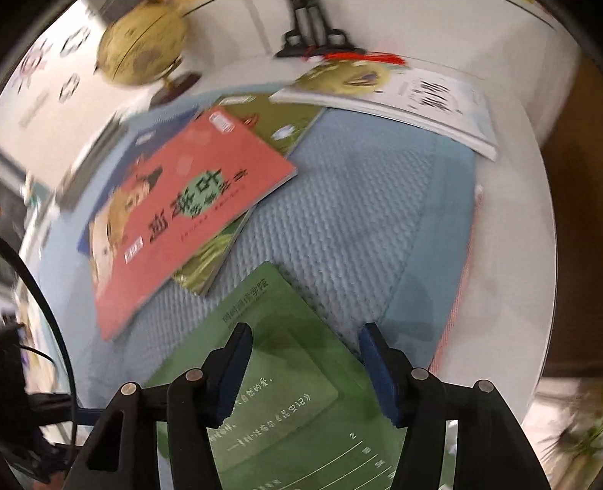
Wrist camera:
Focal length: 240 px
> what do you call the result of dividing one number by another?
the quotient
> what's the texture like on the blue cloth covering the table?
it has a bumpy, woven-looking texture.
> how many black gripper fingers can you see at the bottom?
just two
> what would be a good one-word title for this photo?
books
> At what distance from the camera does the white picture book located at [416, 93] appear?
The distance between the lens and the white picture book located at [416, 93] is 172mm.
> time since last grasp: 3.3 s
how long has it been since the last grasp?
3.3 seconds
